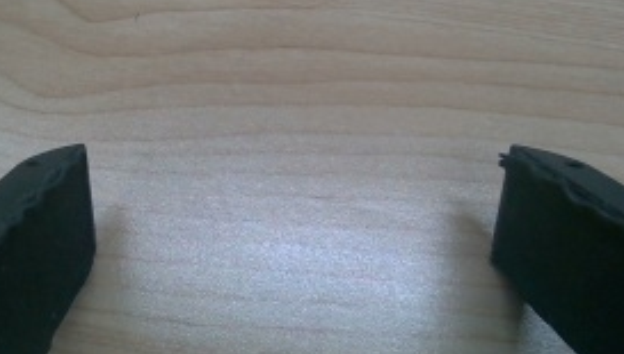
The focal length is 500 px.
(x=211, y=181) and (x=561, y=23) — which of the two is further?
(x=561, y=23)

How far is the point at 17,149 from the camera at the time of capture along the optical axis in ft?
0.35

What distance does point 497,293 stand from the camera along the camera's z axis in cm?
10.5

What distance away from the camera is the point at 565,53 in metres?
0.13

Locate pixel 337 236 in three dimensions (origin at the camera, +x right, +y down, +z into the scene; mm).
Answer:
(5, 12, 106)

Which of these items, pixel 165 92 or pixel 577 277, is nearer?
pixel 577 277

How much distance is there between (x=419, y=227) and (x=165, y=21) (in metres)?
0.08

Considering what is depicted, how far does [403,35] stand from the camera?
131mm

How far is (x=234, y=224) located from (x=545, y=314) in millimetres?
58

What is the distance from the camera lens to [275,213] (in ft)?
0.35

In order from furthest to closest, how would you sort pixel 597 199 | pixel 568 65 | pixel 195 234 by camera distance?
pixel 568 65 > pixel 195 234 > pixel 597 199

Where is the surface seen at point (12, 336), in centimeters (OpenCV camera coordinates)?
(-3.9, 2.1, 6.1)

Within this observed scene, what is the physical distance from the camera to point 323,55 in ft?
0.41

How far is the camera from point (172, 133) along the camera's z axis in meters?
0.11

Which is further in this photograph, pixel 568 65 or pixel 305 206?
pixel 568 65

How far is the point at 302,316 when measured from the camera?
0.324 ft

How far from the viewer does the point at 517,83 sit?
0.13m

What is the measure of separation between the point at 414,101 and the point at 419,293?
45 mm

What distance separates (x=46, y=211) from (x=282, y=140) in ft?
0.19

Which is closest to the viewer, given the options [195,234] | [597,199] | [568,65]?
[597,199]

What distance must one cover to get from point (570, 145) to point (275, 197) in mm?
69

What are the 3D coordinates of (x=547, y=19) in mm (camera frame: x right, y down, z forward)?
(62, -42, 137)
